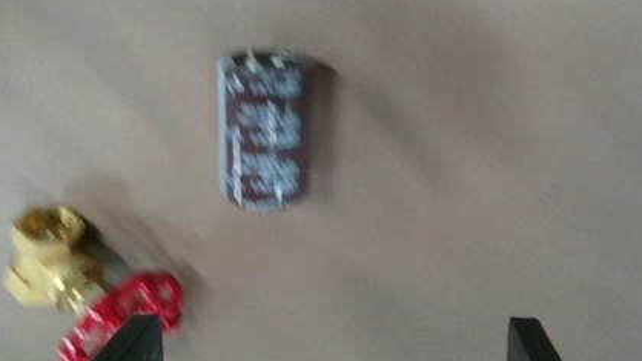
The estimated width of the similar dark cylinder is 3 cm.
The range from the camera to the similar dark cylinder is 18 cm.
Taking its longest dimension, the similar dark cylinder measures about 5 cm.
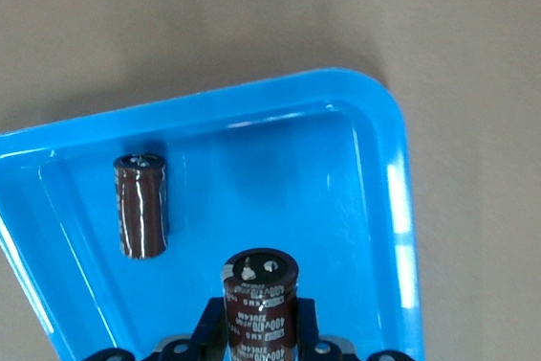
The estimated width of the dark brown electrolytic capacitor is 3 cm.
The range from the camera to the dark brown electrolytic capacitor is 22 cm.
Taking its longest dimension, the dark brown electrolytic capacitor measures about 6 cm.
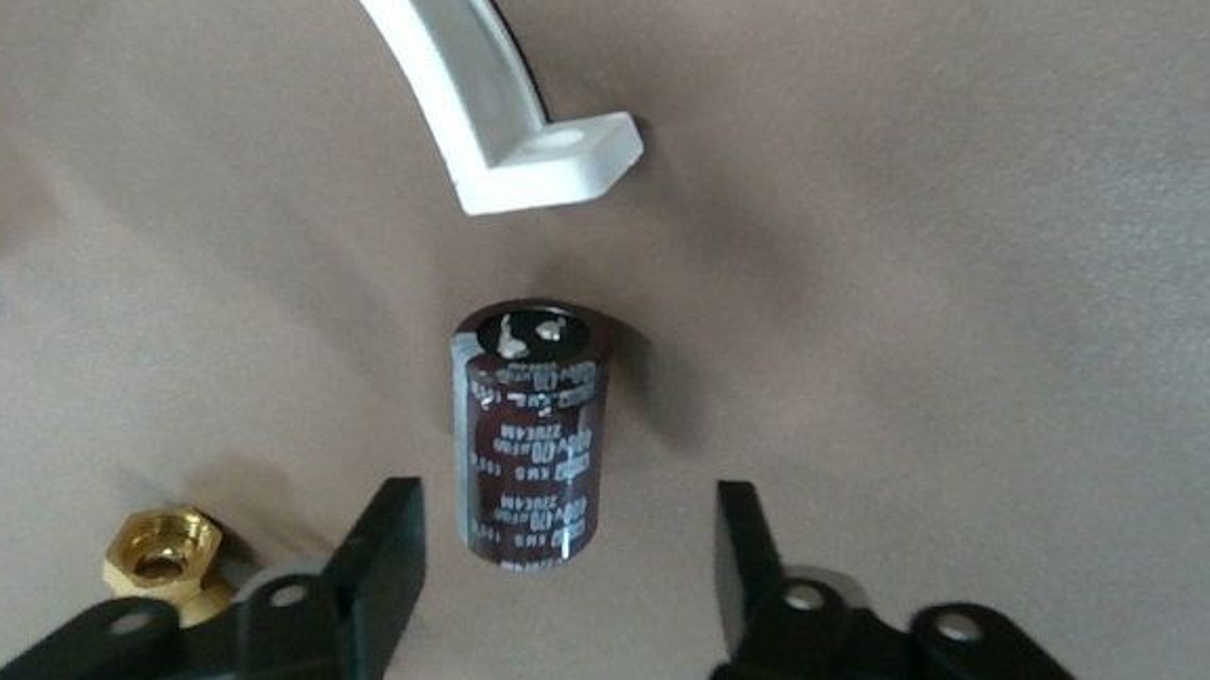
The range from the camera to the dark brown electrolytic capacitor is 15 cm.
